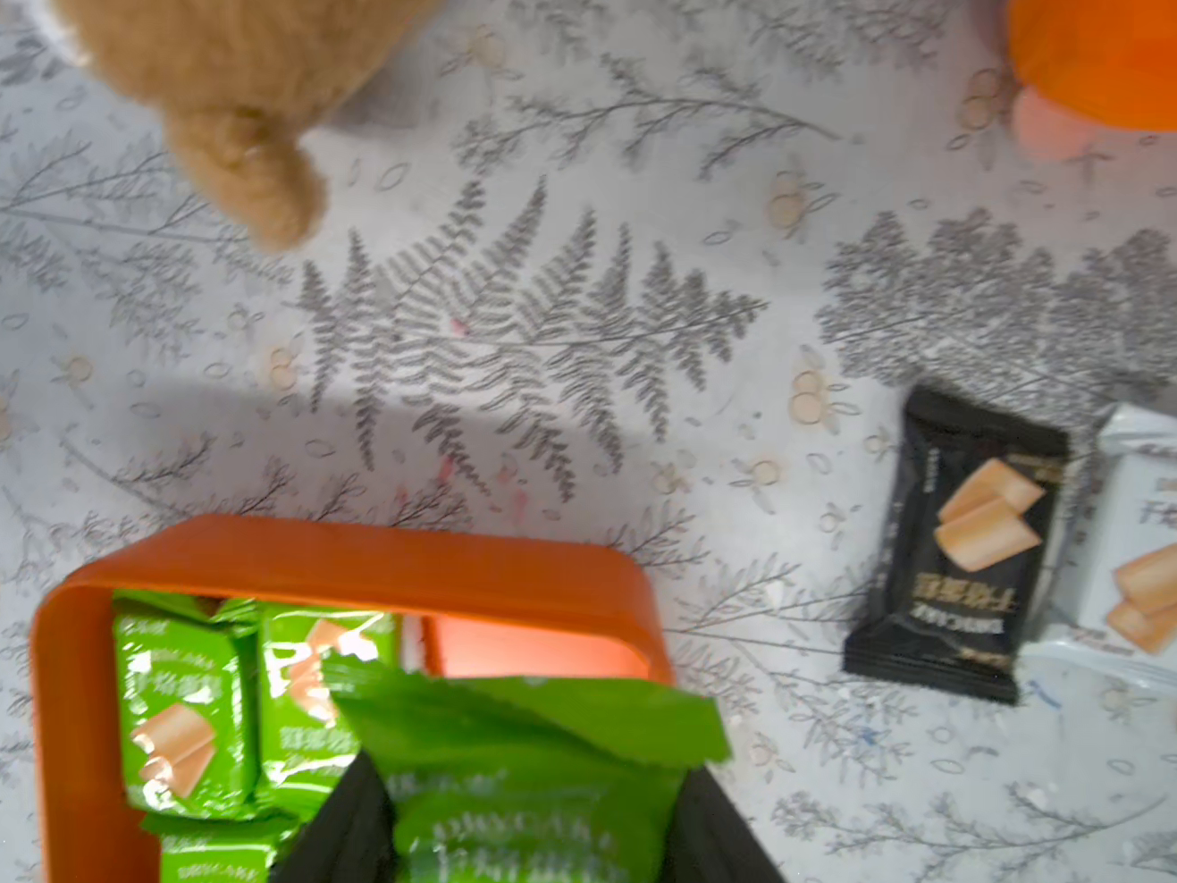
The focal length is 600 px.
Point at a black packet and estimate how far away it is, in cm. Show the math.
Location: (941, 626)
Edges: (928, 686), (986, 409)
Span in pixels = √((986 − 928)² + (686 − 409)²) = 283 px
True span ≈ 8.5 cm
Depth = focal length × true span ÷ span in pixels = 600 × 8.5 ÷ 283 = 18.0 cm
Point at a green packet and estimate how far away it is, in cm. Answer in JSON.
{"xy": [530, 772], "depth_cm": 7.6}
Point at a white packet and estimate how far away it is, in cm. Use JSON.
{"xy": [1168, 534], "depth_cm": 18.0}
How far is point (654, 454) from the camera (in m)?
0.206
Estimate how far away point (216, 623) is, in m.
0.196
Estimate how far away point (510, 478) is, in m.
0.213
